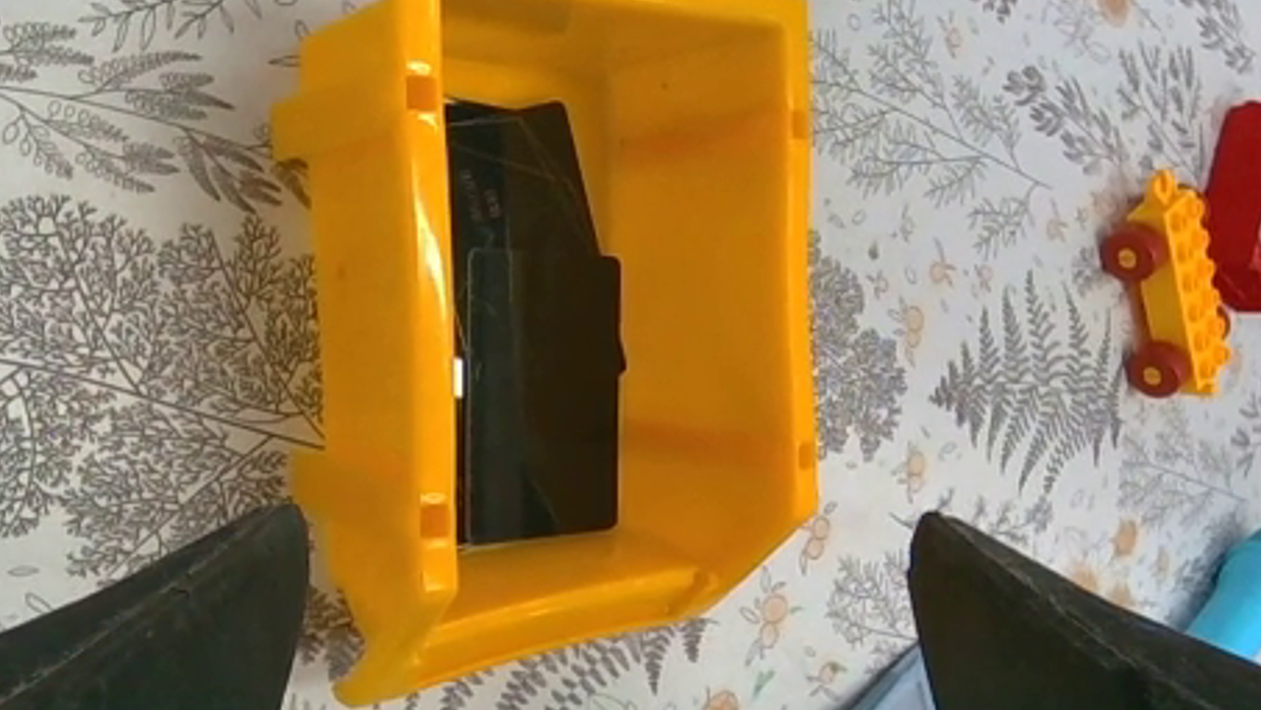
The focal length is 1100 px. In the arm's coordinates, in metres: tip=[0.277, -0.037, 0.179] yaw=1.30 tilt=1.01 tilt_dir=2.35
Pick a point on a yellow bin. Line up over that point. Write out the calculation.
Yellow bin: at (675, 71)
Where the gripper would land: (210, 446)
Offset right in the image ≈ 0.119 m
Offset up in the image ≈ 0.105 m
Image right, in the arm's axes = (cos(yaw), sin(yaw)) = (cos(1.30), sin(1.30)) = (0.267, 0.964)
Image up, in the arm's axes = (-sin(yaw), cos(yaw)) = (-0.964, 0.267)
Move = offset right × image right + offset up × image up = 0.119 × (0.267, 0.964) + 0.105 × (-0.964, 0.267) = (-0.069, 0.143) m
Goal = tip + move = (0.277, -0.037) + (-0.069, 0.143) = (0.208, 0.106) m
Length of the move = √((-0.069)² + 0.143²) = 0.159 m
Already lined up (within 0.02 m)? 0.159 ≥ 0.02, so no
